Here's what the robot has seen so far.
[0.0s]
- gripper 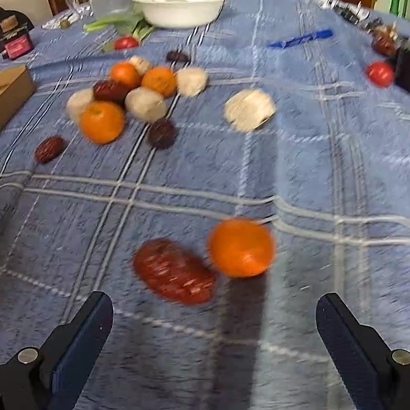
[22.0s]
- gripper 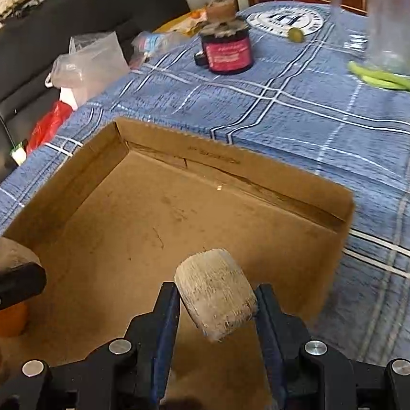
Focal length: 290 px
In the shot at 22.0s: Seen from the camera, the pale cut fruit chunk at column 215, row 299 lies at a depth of 103 mm.
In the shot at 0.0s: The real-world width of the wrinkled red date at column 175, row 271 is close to 29 mm.
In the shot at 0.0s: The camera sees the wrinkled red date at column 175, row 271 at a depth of 141 mm.
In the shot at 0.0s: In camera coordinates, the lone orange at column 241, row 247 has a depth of 138 mm.
